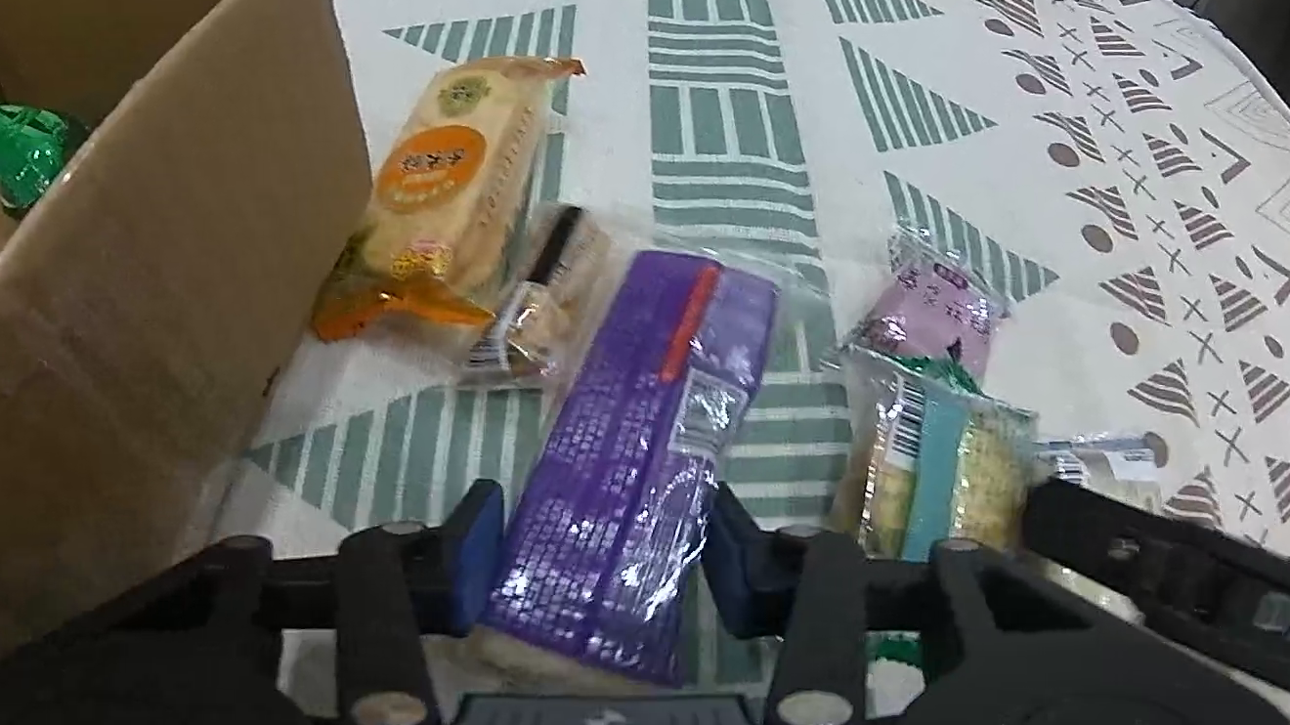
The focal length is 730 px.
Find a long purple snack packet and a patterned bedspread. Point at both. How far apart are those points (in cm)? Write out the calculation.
Long purple snack packet: at (607, 526), depth ≈ 14.3 cm
Patterned bedspread: at (824, 54), depth ≈ 28.2 cm
Gap across the image ≈ 18.1 cm
Depth gap = 28.2 − 14.3 = 13.9 cm
Straight-line distance = √(gap across the image² + depth gap²) = √(18.1² + 13.9²) = 22.8 cm
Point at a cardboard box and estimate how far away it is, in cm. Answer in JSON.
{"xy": [112, 358], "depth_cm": 9.2}
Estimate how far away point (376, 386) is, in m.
0.177
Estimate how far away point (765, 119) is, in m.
0.256
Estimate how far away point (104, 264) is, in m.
0.086
